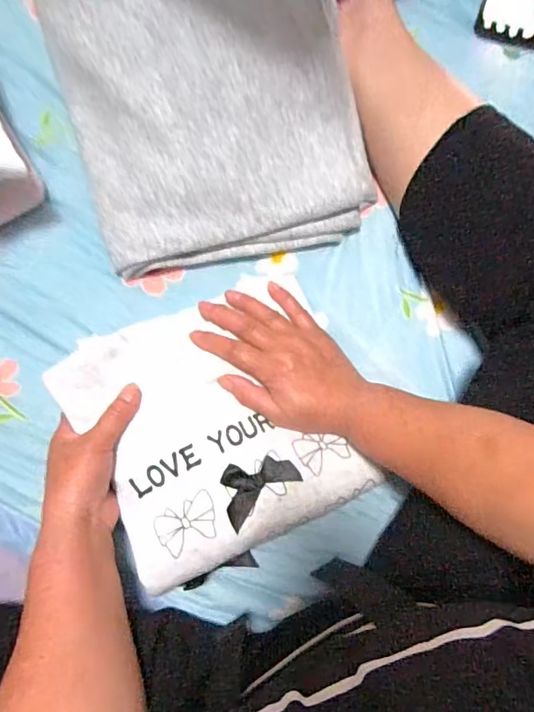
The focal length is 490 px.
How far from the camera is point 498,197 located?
444 millimetres

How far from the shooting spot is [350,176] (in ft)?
1.528

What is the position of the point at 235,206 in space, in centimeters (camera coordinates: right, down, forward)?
(-2.5, -12.5, 46.0)

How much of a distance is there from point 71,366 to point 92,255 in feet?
0.374

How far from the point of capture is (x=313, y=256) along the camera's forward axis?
0.496m

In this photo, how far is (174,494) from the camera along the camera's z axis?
0.404 m

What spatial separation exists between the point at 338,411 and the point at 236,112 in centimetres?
27.0

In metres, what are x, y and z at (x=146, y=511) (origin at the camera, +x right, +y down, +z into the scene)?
(-0.101, 0.132, 0.406)

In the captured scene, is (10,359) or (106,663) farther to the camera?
(10,359)

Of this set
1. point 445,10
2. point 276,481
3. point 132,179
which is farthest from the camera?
point 445,10

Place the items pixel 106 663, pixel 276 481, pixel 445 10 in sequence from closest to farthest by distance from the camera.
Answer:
pixel 106 663, pixel 276 481, pixel 445 10

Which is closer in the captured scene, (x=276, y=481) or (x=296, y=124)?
(x=276, y=481)

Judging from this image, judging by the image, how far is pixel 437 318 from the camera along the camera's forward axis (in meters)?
0.480

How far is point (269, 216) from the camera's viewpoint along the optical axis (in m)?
0.463

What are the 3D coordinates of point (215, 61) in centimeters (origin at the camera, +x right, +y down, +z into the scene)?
(-3.9, -23.5, 45.4)

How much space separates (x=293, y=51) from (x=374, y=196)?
13.4cm

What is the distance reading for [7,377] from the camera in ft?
1.525

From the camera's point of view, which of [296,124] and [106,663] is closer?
[106,663]

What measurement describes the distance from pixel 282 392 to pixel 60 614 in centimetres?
23.7

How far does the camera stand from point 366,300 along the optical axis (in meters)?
0.482

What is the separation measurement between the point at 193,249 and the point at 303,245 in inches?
3.99

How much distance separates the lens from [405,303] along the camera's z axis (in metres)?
0.480

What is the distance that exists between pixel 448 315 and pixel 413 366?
0.061 metres
